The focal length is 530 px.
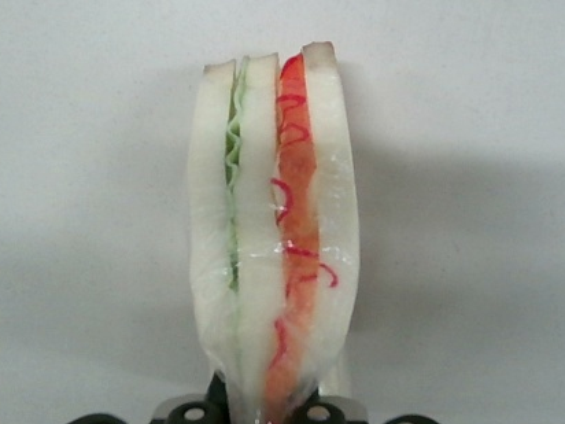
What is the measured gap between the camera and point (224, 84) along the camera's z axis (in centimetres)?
16.6

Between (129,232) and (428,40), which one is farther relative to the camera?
(129,232)

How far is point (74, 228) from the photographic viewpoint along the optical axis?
0.777ft

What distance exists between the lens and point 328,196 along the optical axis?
14.9 cm

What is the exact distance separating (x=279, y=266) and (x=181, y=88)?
10.7 cm

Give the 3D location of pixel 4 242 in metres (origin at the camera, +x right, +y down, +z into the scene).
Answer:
(-0.122, 0.013, 0.240)

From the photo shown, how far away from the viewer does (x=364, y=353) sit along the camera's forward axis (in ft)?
0.808

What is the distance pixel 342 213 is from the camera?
0.485 feet

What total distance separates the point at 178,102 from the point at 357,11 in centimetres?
8.0

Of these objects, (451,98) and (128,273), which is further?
(128,273)

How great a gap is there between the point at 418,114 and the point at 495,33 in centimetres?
4.3

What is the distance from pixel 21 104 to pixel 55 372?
0.125 m

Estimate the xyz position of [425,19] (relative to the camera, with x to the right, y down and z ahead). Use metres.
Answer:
(0.056, -0.075, 0.204)

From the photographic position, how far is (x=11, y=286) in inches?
9.70

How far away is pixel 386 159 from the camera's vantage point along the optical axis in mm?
220

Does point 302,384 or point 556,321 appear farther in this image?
point 556,321

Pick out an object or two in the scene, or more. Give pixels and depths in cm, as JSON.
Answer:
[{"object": "sandwich", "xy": [276, 265], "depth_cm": 14.3}]

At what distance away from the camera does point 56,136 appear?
0.226 meters
